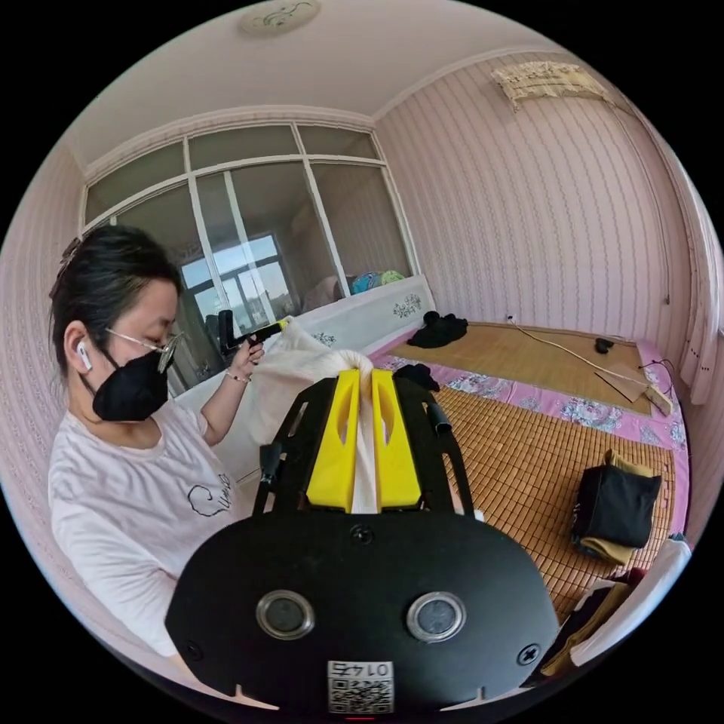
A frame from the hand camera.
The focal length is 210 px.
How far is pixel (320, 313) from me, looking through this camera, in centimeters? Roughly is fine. Approx. 152 centimeters.
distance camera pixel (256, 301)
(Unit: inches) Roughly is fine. Approx. 54 inches.
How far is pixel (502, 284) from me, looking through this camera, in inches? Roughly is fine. Approx. 59 inches.
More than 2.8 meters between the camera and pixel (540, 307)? No.
